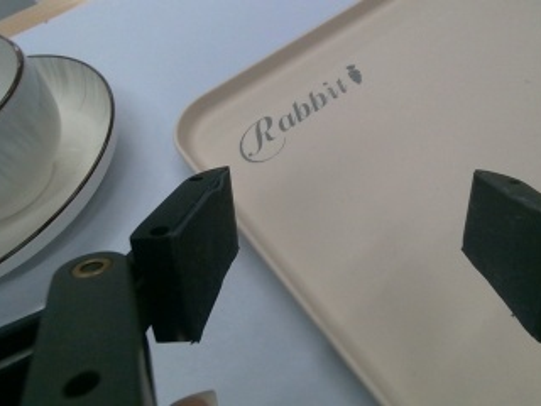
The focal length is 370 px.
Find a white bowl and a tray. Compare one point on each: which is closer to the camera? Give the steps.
White bowl: at (14, 115), depth ≈ 16.9 cm
Tray: at (430, 90), depth ≈ 23.5 cm
Depths: 16.9 < 23.5
Closer to the camera: white bowl
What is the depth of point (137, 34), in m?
0.32
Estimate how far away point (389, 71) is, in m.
0.25
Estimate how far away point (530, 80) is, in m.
0.23
